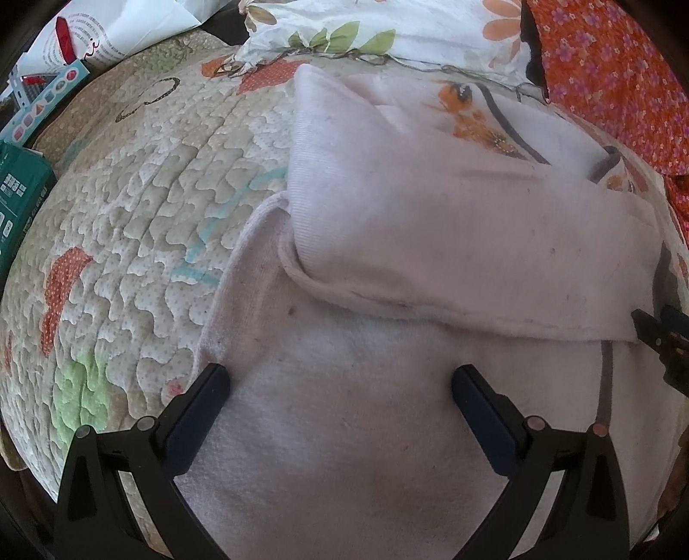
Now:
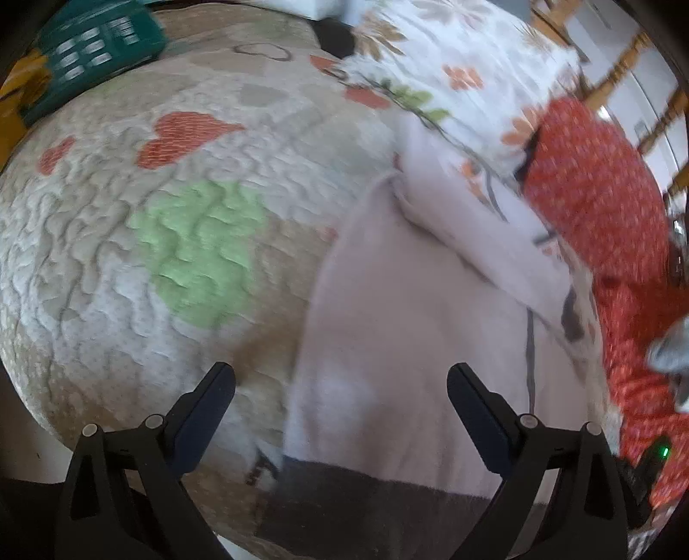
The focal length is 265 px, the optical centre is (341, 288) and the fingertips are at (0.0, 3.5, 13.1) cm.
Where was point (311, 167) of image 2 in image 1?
[165, 262]
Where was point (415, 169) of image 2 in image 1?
[304, 167]
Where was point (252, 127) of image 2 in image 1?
[104, 242]
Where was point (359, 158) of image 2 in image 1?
[244, 187]
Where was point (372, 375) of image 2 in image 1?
out of view
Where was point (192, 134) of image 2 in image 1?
[63, 290]
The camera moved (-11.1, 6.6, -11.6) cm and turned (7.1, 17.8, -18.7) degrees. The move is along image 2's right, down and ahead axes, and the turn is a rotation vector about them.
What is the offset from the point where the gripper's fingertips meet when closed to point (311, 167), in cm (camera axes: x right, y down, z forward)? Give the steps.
Match in image 1: (165, 262)
Lens distortion: too large to triangulate
Estimated depth ~ 21.5 cm
Right of the camera ~ -2.6 cm
Down from the camera ~ -10.6 cm
Offset = (right, down, depth) - fingertips = (-2.6, -10.6, 21.5) - (0.0, 3.5, 13.1) = (-2.6, -14.1, 8.4) cm
Is that point where the fingertips would close? no
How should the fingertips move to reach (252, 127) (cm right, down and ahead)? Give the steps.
Match in image 1: (104, 242)
Lens distortion: too large to triangulate
Estimated depth ~ 20.0 cm
Right of the camera ~ -8.0 cm
Down from the camera ~ -14.6 cm
Offset = (right, down, depth) - fingertips = (-8.0, -14.6, 20.0) - (0.0, 3.5, 13.1) = (-8.0, -18.1, 6.9) cm
Is that point where the fingertips would close? no
